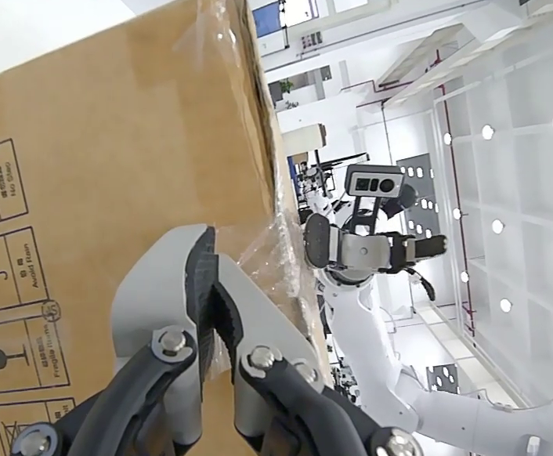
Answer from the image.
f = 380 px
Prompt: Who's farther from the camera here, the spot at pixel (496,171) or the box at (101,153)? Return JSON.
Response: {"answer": "spot at pixel (496,171)"}

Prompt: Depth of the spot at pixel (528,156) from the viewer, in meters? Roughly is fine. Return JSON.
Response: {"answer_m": 7.4}

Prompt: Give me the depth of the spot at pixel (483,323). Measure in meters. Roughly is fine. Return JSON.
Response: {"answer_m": 9.0}

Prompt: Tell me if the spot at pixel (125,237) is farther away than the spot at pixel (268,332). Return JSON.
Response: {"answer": true}

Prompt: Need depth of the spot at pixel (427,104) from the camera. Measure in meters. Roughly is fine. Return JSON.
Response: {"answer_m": 8.6}

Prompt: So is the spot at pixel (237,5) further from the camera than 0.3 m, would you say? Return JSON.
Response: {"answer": false}

